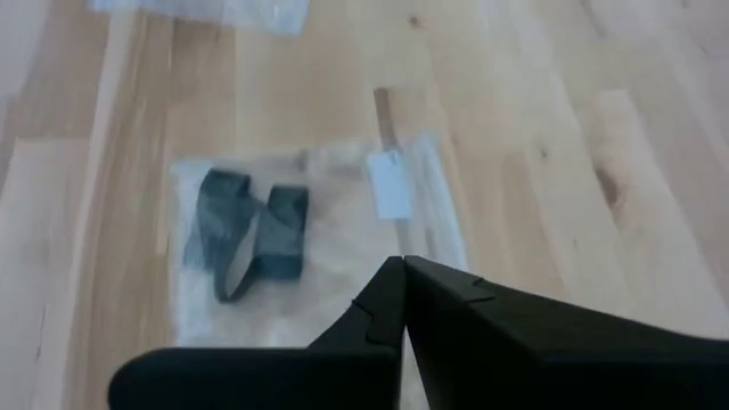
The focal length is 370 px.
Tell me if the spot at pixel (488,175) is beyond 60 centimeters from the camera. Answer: no
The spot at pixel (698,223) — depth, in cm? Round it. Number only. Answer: 22
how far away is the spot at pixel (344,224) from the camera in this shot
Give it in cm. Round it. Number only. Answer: 21
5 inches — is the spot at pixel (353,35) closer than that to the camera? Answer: no
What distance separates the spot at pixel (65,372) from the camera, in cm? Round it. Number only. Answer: 18
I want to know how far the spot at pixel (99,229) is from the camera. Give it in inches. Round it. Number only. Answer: 8
